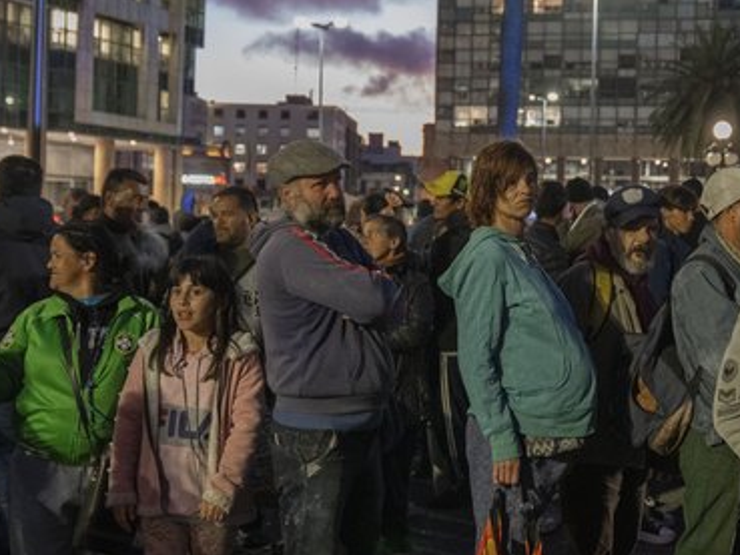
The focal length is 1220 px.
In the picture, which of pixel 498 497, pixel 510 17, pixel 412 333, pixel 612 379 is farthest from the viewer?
pixel 510 17

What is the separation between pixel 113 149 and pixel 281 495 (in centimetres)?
6000

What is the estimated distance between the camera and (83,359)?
16.5ft

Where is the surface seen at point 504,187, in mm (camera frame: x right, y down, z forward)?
(494, -332, 4474)

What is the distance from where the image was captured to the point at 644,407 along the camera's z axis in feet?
16.1

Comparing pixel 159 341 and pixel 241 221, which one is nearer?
pixel 159 341

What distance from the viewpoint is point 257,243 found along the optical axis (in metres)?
5.49

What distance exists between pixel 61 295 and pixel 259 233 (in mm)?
867

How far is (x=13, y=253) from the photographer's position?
6.45 m

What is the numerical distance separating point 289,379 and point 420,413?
408 cm

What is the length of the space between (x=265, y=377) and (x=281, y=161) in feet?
2.82

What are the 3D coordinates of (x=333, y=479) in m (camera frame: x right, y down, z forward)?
(-0.13, 0.75, 4.54)

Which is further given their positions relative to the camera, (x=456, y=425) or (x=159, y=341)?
(x=456, y=425)

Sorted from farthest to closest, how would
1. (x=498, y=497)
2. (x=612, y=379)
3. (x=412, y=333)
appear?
(x=412, y=333) → (x=612, y=379) → (x=498, y=497)

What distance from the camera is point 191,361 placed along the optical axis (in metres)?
4.78

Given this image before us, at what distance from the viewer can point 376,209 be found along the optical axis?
10929 millimetres

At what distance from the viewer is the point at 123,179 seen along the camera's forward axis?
7701mm

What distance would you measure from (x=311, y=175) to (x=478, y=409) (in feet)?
3.55

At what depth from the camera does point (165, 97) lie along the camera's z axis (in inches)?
2574

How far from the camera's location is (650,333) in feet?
15.9

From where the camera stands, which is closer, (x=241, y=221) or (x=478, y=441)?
(x=478, y=441)

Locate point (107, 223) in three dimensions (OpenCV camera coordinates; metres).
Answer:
(-1.60, -0.33, 7.74)

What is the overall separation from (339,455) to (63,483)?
4.09 ft
